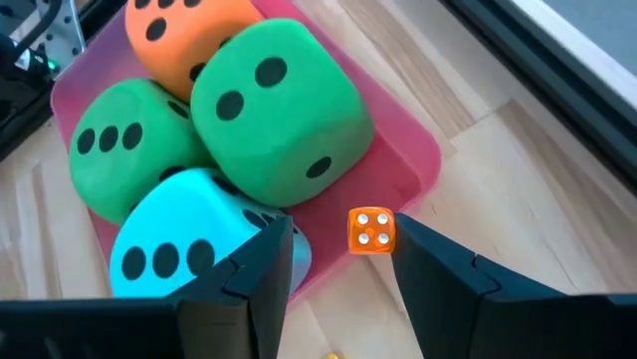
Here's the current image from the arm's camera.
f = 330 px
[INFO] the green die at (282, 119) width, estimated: 7.6cm
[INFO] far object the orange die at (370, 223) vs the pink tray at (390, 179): the pink tray
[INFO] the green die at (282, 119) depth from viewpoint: 15.6cm
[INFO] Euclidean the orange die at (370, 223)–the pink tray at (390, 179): 11.3cm
